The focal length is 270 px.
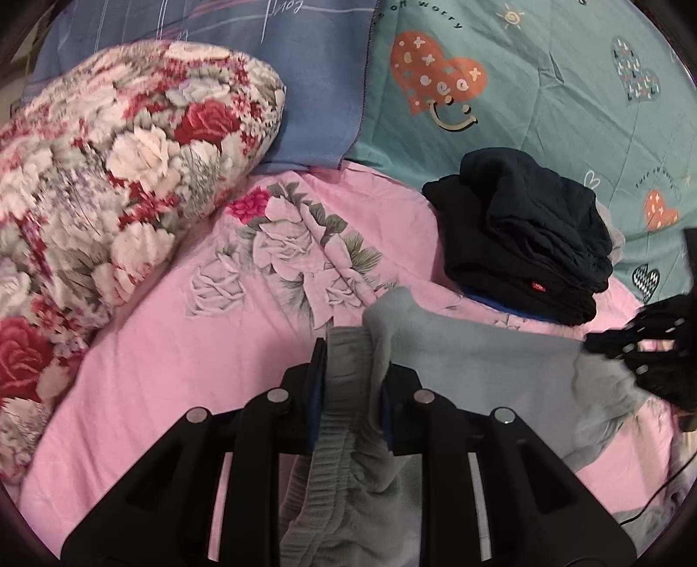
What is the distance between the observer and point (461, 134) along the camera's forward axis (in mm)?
359

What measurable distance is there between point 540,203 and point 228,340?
32.0 cm

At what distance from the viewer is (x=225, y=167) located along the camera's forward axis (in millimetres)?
251

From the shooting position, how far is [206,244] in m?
0.259

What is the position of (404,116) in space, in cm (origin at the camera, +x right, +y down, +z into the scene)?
(9.4, -26.6, 38.0)

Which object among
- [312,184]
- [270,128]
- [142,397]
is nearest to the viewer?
[142,397]

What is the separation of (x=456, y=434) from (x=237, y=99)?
0.337 meters

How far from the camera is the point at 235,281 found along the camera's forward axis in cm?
22.3

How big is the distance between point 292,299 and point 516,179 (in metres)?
0.243

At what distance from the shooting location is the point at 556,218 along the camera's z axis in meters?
0.218

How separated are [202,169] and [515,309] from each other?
0.359m

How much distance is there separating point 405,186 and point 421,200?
0.054 meters

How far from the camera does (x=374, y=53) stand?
0.318m

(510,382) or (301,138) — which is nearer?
(510,382)

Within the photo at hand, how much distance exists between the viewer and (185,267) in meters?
0.227

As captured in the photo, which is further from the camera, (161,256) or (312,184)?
(312,184)

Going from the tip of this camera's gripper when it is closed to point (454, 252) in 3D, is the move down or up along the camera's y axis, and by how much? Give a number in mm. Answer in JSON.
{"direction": "up", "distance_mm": 58}

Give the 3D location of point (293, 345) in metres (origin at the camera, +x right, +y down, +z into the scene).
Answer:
(-0.042, 0.052, 0.201)

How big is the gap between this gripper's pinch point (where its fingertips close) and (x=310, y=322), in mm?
94

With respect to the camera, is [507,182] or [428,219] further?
[428,219]

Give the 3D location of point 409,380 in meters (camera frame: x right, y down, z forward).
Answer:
(0.022, 0.037, 0.090)

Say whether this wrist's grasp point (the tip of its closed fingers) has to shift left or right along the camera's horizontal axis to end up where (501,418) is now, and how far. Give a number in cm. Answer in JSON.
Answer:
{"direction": "right", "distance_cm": 4.8}

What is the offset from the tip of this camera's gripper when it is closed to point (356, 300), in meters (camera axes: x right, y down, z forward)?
(0.008, -0.014, 0.113)

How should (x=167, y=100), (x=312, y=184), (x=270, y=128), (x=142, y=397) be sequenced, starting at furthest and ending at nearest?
(x=312, y=184) → (x=270, y=128) → (x=167, y=100) → (x=142, y=397)

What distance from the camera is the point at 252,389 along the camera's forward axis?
16.9 centimetres

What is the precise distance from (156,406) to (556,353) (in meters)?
0.341

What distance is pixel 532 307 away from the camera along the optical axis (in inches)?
9.93
